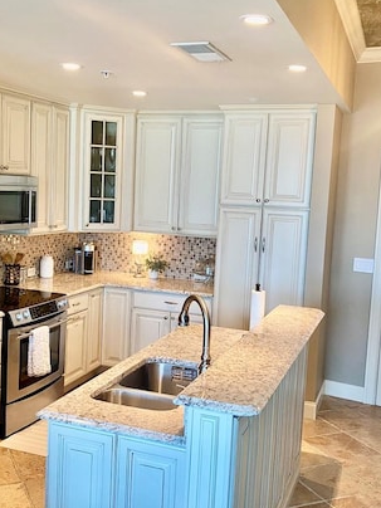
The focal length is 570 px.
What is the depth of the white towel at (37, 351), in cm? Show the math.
Edge pixels: (39, 326), (39, 377)
Physical size ≈ 35.8 cm
Size in the image = 377 - 326 = 51 px
Distance = focal length * physical size / size in the image = 570 * 35.8 / 51 = 400.1 cm
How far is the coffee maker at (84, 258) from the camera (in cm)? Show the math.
Edge pixels: (84, 241), (84, 274)
Physical size ≈ 32.1 cm
Size in the image = 274 - 241 = 33 px
Distance = focal length * physical size / size in the image = 570 * 32.1 / 33 = 554.5 cm
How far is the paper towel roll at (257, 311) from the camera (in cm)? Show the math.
Edge pixels: (254, 288), (252, 329)
Physical size ≈ 23.2 cm
Size in the image = sqrt((254 - 252)^2 + (329 - 288)^2) = 41 px
Distance = focal length * physical size / size in the image = 570 * 23.2 / 41 = 322.5 cm
